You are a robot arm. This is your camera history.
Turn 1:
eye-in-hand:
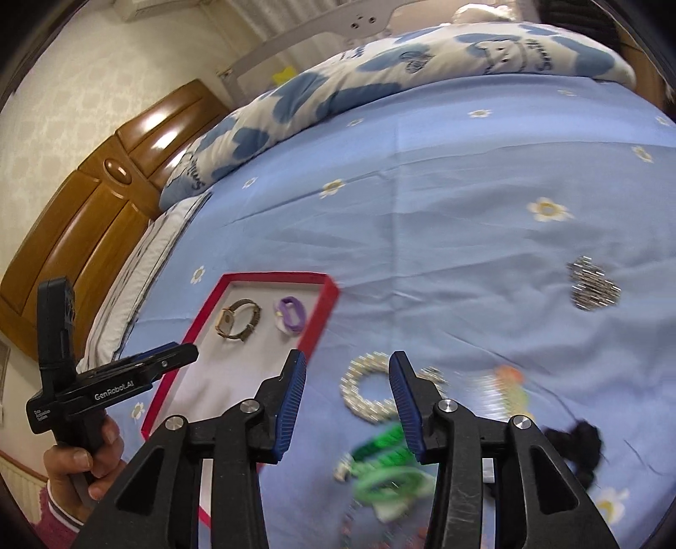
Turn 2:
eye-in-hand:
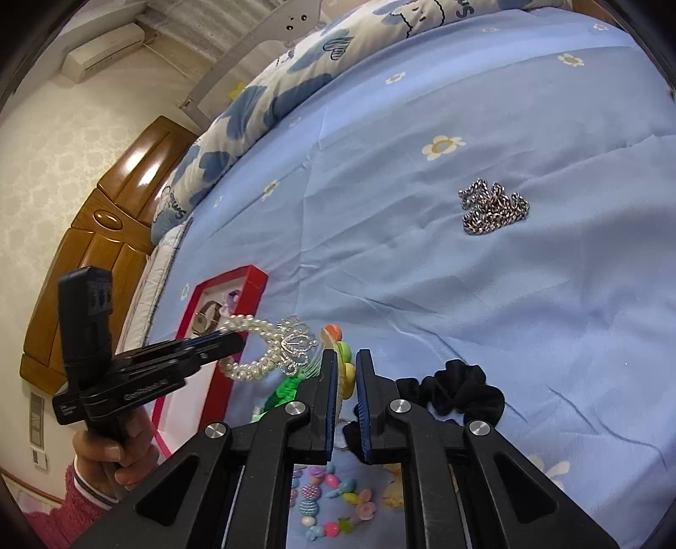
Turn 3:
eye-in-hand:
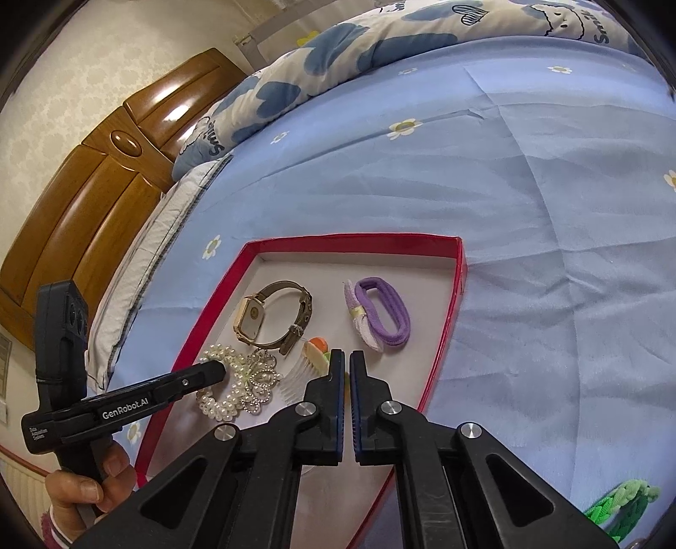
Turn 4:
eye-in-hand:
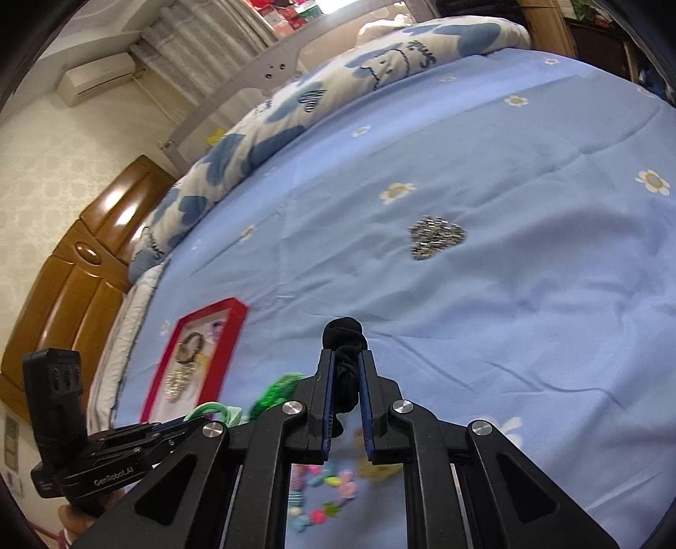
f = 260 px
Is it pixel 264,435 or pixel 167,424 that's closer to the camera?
pixel 264,435
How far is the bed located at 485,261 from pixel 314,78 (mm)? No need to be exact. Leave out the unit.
923
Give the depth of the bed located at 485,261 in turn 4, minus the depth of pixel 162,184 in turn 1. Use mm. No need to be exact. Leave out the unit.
-775
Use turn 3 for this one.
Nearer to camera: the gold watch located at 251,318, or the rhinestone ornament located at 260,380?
rhinestone ornament
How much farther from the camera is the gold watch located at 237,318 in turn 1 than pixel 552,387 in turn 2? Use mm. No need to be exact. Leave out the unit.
236
